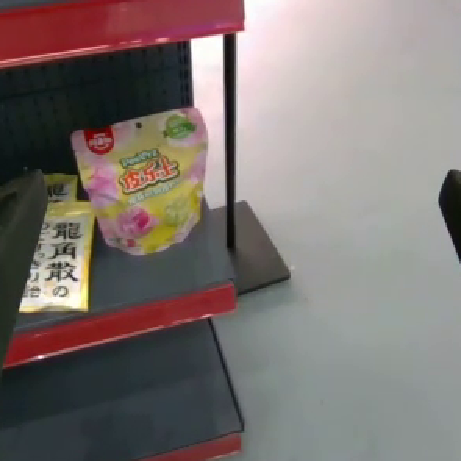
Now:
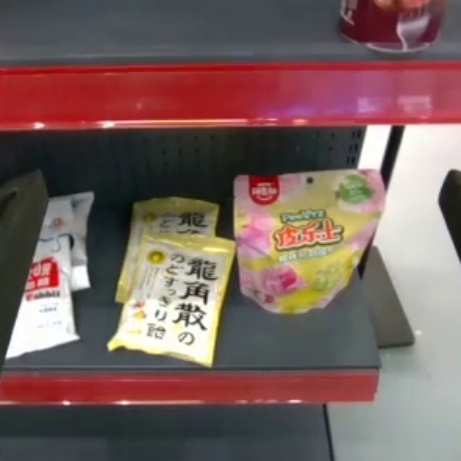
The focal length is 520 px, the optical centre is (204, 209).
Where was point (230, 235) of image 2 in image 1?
[85, 193]
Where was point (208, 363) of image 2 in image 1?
[84, 308]
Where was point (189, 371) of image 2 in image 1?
[69, 319]
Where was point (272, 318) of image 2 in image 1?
[138, 260]
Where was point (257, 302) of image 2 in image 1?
[121, 249]
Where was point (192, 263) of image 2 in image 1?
[57, 227]
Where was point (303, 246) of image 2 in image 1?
[147, 185]
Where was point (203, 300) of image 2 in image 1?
[72, 256]
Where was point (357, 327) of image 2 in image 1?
[212, 251]
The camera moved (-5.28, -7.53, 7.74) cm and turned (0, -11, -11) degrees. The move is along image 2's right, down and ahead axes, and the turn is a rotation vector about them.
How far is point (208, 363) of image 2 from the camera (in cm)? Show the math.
Match in image 1: (84, 308)
Lens distortion: small
Corrected for the turn = (84, 308) rotated by (0, 11, 11) degrees = (169, 291)
Shift in y = 291 - 363 = -72 px
Pixels from centre = 291 - 209 = 82 px
Depth = (focal length * move down - pixels from centre * move ahead) / shift = (520 * (-7.53) - 82 * 7.74) / (-72) = (-3915.6 - 634.68) / (-72) = -4550.28 / (-72) = 63.2 cm
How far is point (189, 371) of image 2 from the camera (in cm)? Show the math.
Match in image 1: (69, 319)
Lens distortion: small
Corrected for the turn = (69, 319) rotated by (0, 11, 11) degrees = (153, 298)
Shift in y = 298 - 371 = -73 px
Pixels from centre = 298 - 209 = 89 px
Depth = (focal length * move down - pixels from centre * move ahead) / shift = (520 * (-7.53) - 89 * 7.74) / (-73) = (-3915.6 - 688.86) / (-73) = -4604.46 / (-73) = 63.1 cm
